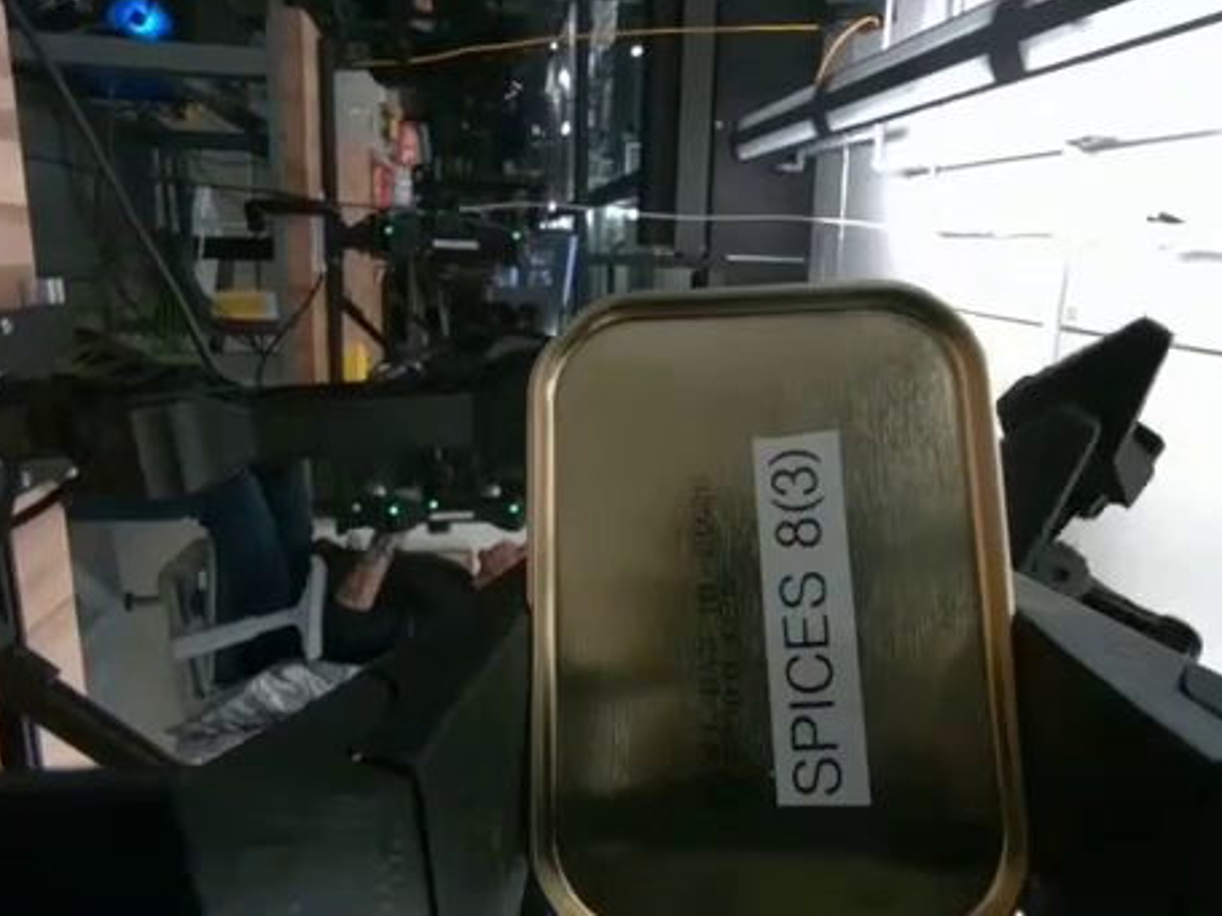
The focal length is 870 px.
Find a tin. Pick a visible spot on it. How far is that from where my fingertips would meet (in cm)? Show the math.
Where the fingertips would meet: at (760, 593), depth ≈ 11.0 cm
Tin: at (772, 608), depth ≈ 8.8 cm
Ahead = object depth - fingertip depth = 8.8 - 11.0 = -2.2 cm
Right of the fingertips ≈ -0.1 cm
Down from the fingertips ≈ -0.2 cm
Total distance = sqrt(ahead^2 + right^2 + down^2) = sqrt((-2.2)^2 + (-0.1)^2 + (-0.2)^2) = 2.2 cm
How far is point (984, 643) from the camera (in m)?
0.086
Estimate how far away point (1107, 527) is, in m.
2.993
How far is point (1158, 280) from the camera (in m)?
2.751
